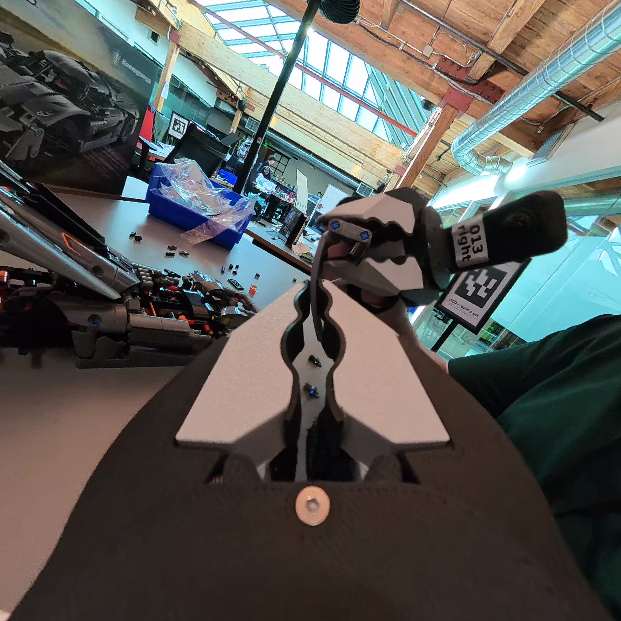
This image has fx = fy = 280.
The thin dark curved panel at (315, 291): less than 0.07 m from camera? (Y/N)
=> N
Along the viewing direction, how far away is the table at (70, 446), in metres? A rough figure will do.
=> around 0.17 m
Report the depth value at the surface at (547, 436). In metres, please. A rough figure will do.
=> around 0.29 m
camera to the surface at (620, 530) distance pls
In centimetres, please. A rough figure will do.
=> around 22 cm
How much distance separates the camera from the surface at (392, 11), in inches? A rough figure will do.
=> around 129 in
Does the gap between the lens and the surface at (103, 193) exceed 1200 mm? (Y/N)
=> N
